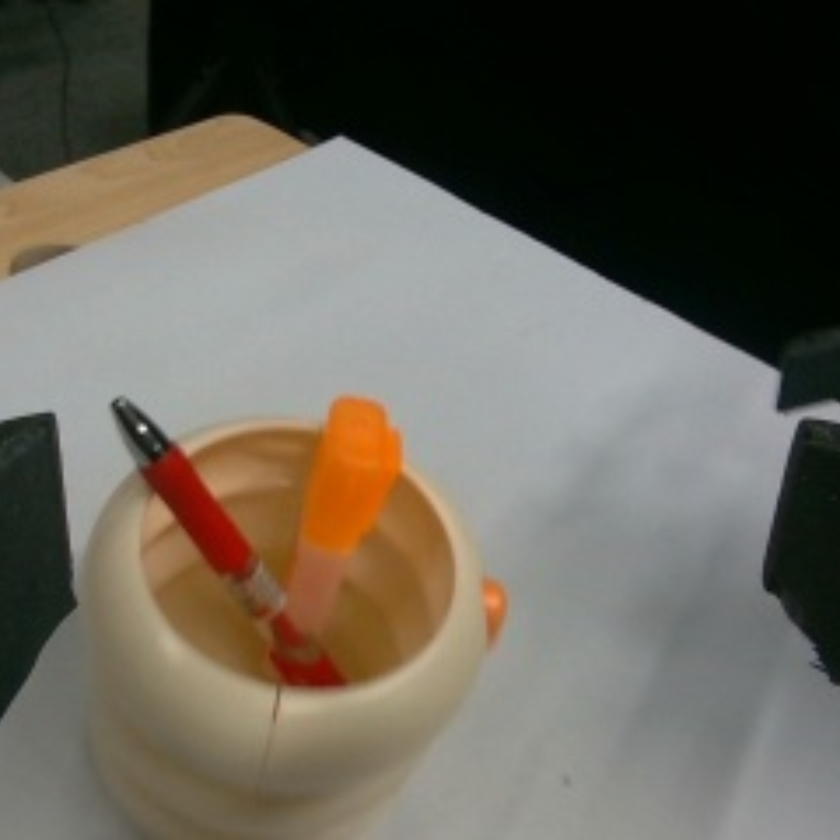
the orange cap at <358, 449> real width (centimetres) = 2
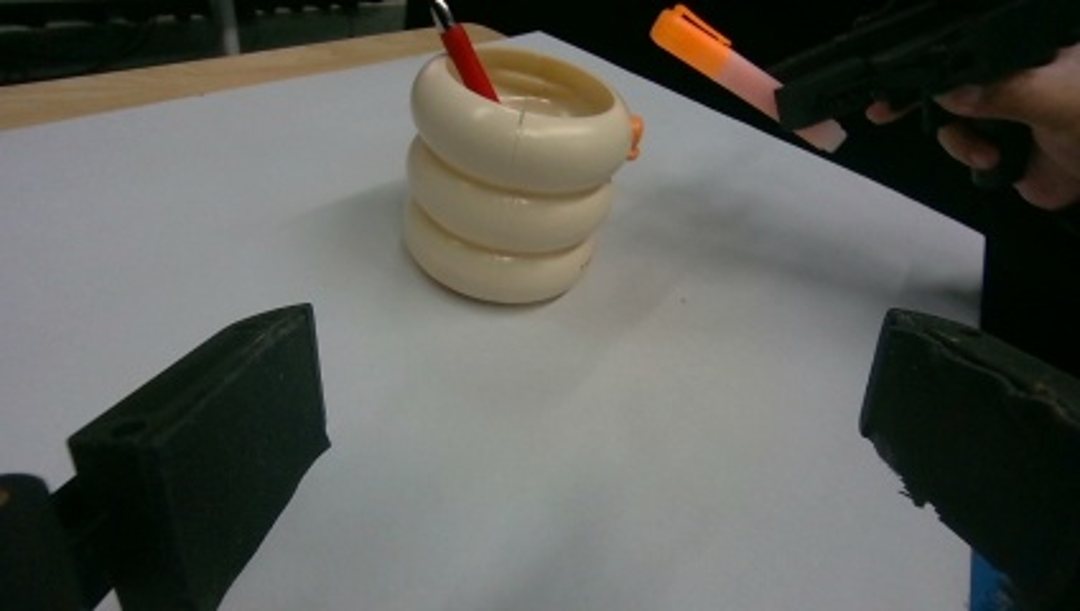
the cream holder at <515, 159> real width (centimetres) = 9
